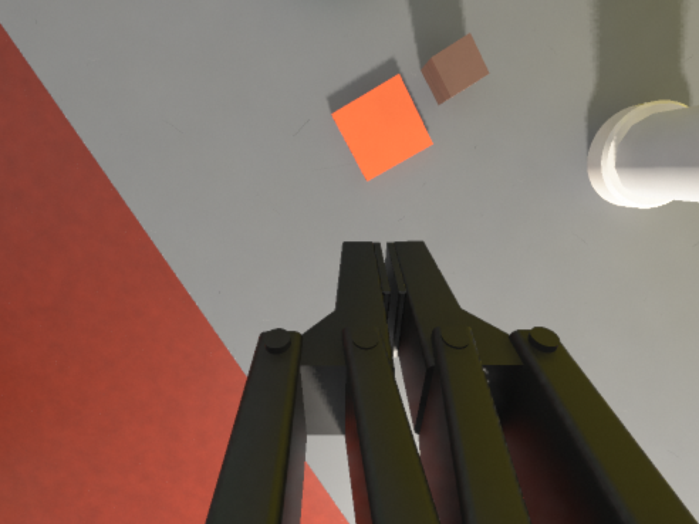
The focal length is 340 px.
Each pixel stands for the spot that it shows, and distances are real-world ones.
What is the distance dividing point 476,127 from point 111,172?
33.5cm

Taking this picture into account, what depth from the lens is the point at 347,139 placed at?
0.299 metres

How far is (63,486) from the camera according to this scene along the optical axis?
1380 mm

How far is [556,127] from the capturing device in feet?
1.021

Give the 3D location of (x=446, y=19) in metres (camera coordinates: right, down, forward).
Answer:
(0.082, -0.207, 0.284)

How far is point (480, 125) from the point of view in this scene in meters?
0.308

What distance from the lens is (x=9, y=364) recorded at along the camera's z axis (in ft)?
4.052

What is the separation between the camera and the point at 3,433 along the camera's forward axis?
1.308 m

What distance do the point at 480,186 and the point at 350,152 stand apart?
0.125 m

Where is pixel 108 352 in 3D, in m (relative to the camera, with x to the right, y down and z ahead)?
(-0.880, 0.321, 1.239)

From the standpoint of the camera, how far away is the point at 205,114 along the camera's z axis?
0.295 metres

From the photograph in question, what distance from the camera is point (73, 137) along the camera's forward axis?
1043 mm
